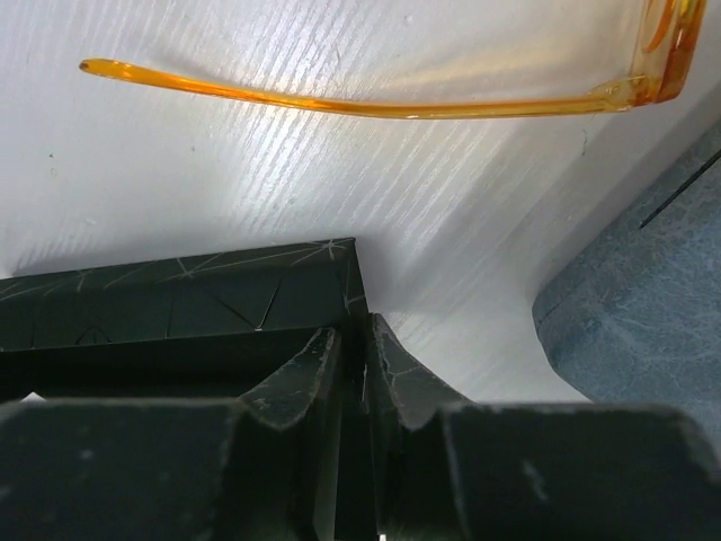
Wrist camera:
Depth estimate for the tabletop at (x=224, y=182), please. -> roughly 15.3 cm
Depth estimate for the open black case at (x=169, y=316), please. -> roughly 15.3 cm
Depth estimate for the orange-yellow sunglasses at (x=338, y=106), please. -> roughly 13.4 cm
